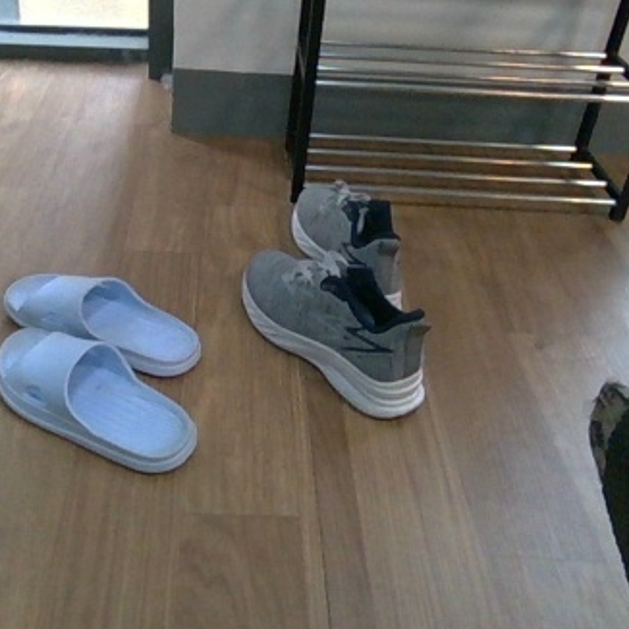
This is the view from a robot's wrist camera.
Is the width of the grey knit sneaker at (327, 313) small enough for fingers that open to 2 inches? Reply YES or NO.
NO

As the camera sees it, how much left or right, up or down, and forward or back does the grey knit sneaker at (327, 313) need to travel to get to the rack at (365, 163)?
right: 5.4 inches; up: 8.2 inches; forward: 17.9 inches

